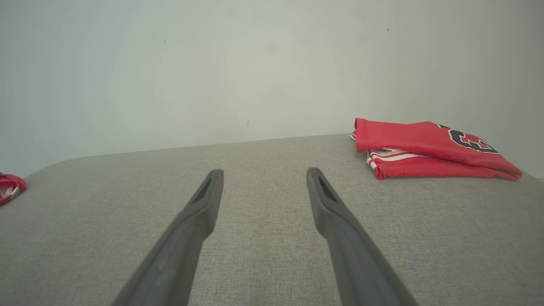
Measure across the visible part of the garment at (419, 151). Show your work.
True span ≈ 20.6 cm
Opposite edges: (356, 148), (500, 155)
Span in pixels = sqrt((500 - 356)^2 + (155 - 148)^2) = 144 px
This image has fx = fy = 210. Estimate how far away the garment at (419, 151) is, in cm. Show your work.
Depth = focal length * true span / span in pixels = 210 * 20.6 / 144 = 30.0 cm
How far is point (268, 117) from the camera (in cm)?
61.9
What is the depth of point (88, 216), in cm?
28.6
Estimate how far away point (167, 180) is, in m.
0.343
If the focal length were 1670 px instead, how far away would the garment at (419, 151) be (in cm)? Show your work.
Depth = focal length * true span / span in pixels = 1670 * 20.6 / 144 = 238.9 cm
